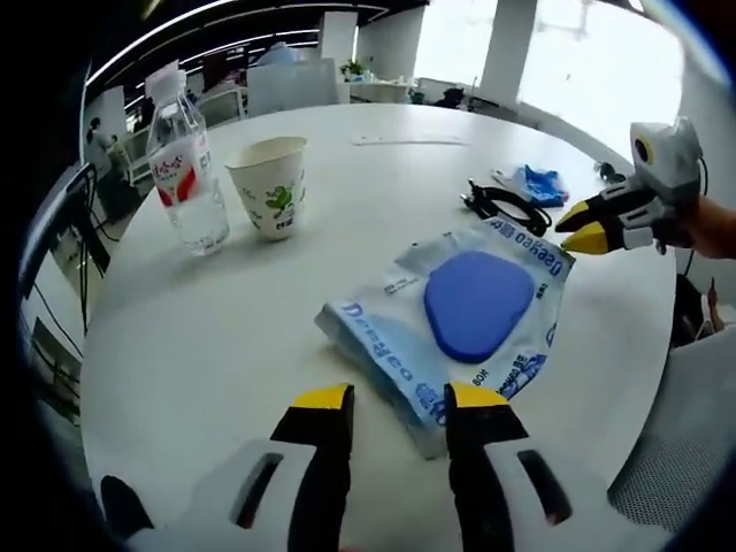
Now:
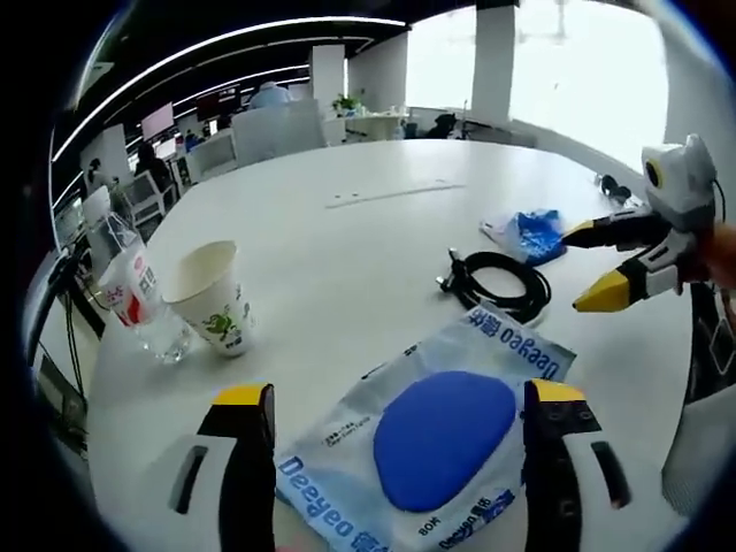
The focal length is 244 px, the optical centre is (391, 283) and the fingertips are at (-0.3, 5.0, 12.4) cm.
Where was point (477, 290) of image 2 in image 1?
[493, 208]
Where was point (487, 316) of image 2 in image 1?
[503, 223]
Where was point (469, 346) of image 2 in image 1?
[492, 241]
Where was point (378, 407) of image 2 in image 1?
[425, 271]
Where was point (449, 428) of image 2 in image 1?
[485, 292]
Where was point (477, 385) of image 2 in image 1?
[503, 267]
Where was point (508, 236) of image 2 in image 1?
[515, 181]
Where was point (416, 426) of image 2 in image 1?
[459, 286]
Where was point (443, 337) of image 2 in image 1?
[471, 230]
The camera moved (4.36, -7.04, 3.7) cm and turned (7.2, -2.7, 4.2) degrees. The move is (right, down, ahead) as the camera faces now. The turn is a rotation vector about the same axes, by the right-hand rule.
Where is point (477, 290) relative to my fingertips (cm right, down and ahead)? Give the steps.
In image 1: (493, 208)
Lens distortion: too large to triangulate
Estimated depth ≈ 22.5 cm
Right of the camera ≈ 8.3 cm
Down from the camera ≈ 0.7 cm
From the fingertips = (right, down, depth) - fingertips = (8.3, 0.7, 22.5) - (-0.3, 5.0, 12.4) = (8.6, -4.3, 10.1) cm
If I closed now, would that point be between the fingertips? no
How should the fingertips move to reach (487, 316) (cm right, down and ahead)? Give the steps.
In image 1: (503, 223)
Lens distortion: too large to triangulate
Estimated depth ≈ 19.4 cm
Right of the camera ≈ 8.1 cm
Down from the camera ≈ 2.8 cm
From the fingertips = (right, down, depth) - fingertips = (8.1, 2.8, 19.4) - (-0.3, 5.0, 12.4) = (8.4, -2.2, 7.0) cm
If I closed now, would that point be between the fingertips? no
